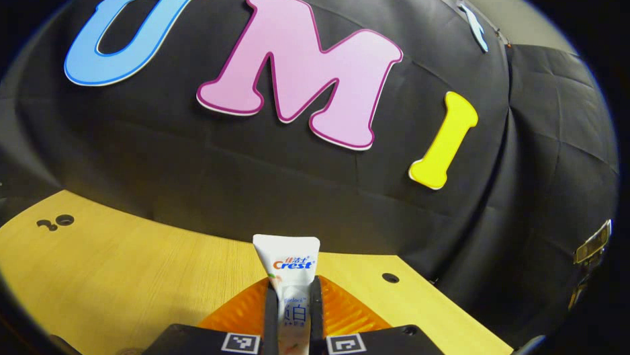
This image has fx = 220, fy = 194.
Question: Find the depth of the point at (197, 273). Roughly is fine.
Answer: Roughly 31 cm from the viewpoint.

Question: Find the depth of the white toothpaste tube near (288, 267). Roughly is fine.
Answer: Roughly 12 cm from the viewpoint.

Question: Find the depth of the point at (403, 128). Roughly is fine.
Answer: Roughly 47 cm from the viewpoint.

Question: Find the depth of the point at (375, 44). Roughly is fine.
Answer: Roughly 38 cm from the viewpoint.

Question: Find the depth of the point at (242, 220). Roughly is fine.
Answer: Roughly 45 cm from the viewpoint.

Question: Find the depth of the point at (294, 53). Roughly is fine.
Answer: Roughly 34 cm from the viewpoint.

